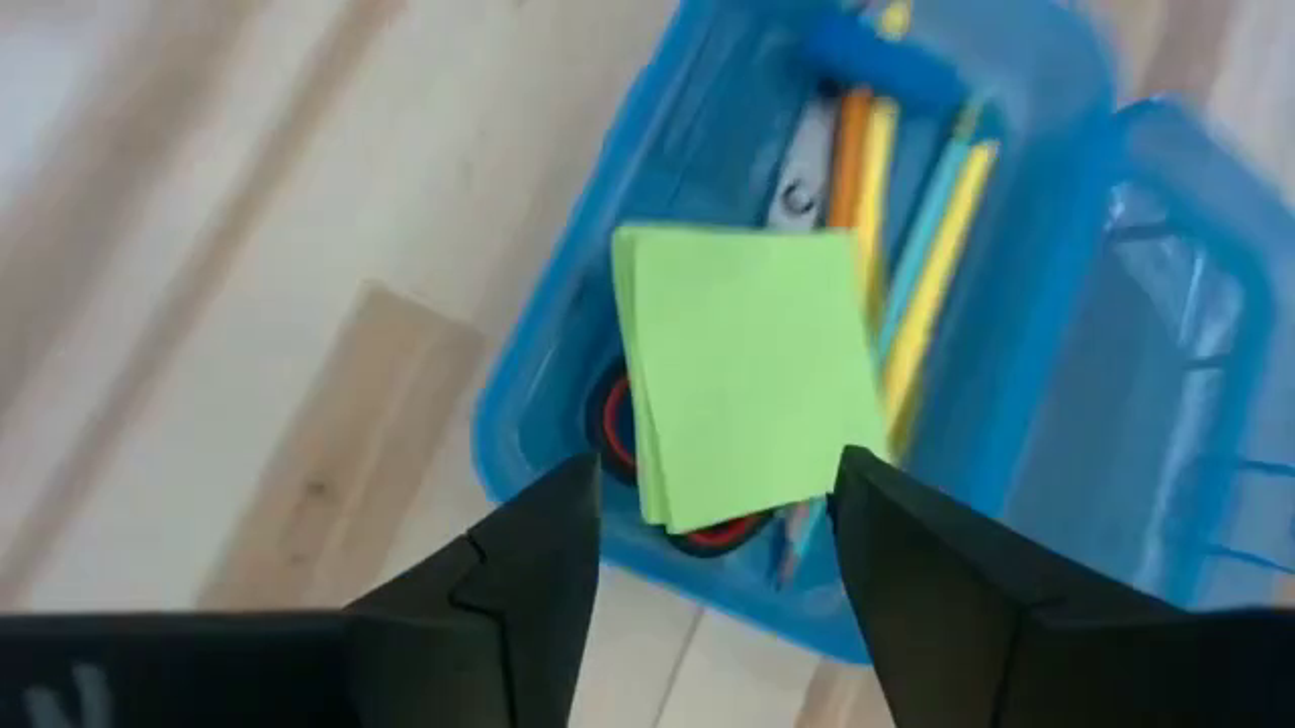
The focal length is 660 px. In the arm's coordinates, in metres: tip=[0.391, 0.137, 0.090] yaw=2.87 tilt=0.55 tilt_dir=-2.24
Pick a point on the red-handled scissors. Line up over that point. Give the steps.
Red-handled scissors: pixel (610, 419)
Spot straight below the gripper: (652, 475)
Offset right in the picture: about -0.006 m
Offset up in the picture: about 0.015 m
Picture right, in the arm's axes = (cos(yaw), sin(yaw)) = (cos(2.87), sin(2.87)) = (-0.963, 0.268)
Picture up, in the arm's axes = (-sin(yaw), cos(yaw)) = (-0.268, -0.963)
Move = offset right * picture right + offset up * picture up = -0.006 * (-0.963, 0.268) + 0.015 * (-0.268, -0.963) = (0.002, -0.016) m
Target = tip + move = (0.391, 0.137) + (0.002, -0.016) = (0.393, 0.121) m
Distance to move = sqrt(0.002^2 + (-0.016)^2) = 0.016 m
Lined up already (within 0.02 m)? 0.016 < 0.02, so yes
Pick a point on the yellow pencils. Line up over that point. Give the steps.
Yellow pencils: pixel (945, 249)
Spot straight below the gripper: (652, 475)
Offset right in the picture: about 0.107 m
Offset up in the picture: about 0.073 m
Picture right, in the arm's axes = (cos(yaw), sin(yaw)) = (cos(2.87), sin(2.87)) = (-0.963, 0.268)
Picture up, in the arm's axes = (-sin(yaw), cos(yaw)) = (-0.268, -0.963)
Move = offset right * picture right + offset up * picture up = 0.107 * (-0.963, 0.268) + 0.073 * (-0.268, -0.963) = (-0.123, -0.042) m
Target = tip + move = (0.391, 0.137) + (-0.123, -0.042) = (0.268, 0.095) m
Distance to move = sqrt((-0.123)^2 + (-0.042)^2) = 0.130 m
Lined up already (within 0.02 m)? 0.130 >= 0.02, so no
